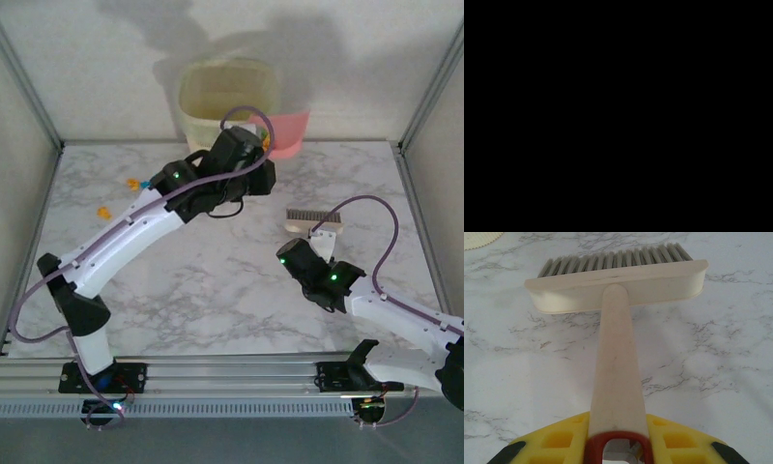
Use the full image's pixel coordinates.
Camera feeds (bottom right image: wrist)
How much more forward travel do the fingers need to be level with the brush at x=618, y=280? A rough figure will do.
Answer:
0.09 m
